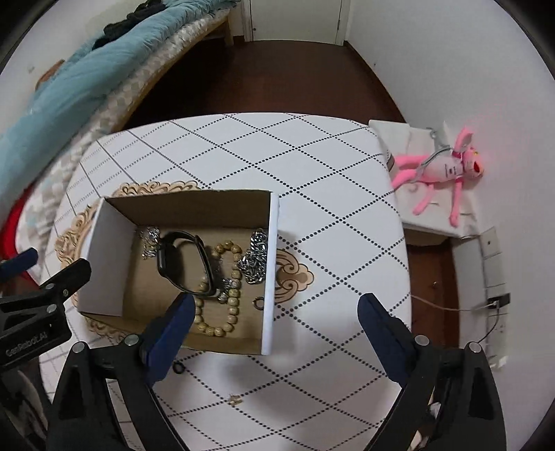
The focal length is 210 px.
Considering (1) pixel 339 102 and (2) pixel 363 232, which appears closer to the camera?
(2) pixel 363 232

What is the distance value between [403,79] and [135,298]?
1.307 meters

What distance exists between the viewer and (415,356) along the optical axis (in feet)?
0.187

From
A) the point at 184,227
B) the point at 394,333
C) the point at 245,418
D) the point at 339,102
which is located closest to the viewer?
the point at 394,333

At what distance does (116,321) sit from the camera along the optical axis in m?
0.156

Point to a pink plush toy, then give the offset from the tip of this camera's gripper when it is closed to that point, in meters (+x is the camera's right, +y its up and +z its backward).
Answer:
(446, 169), offset (0.523, 0.239, -0.348)

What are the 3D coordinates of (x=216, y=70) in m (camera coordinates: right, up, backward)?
(-0.414, 1.151, -1.123)

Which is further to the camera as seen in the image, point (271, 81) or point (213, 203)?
point (271, 81)

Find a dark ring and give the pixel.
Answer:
(255, 302)

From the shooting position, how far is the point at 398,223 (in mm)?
229

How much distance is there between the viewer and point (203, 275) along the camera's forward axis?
0.206m

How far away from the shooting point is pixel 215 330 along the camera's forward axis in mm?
185

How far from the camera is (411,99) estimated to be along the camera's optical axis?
2.368 ft

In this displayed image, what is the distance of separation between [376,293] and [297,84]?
1.272m

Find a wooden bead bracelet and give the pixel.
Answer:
[222, 295]

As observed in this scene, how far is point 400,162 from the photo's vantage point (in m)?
0.544

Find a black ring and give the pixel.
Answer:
(177, 367)

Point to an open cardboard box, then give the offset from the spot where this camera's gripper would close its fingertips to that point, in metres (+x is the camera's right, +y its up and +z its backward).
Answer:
[104,257], offset (-0.177, 0.015, -0.039)

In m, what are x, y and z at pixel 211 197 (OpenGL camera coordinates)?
(-0.054, 0.032, -0.170)

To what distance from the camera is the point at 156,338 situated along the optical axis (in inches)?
2.66

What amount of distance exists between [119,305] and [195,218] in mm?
139

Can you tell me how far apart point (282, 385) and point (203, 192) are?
0.191 metres

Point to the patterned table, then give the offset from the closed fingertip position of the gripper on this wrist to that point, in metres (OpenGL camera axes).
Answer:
(313,173), offset (0.045, 0.113, -0.124)
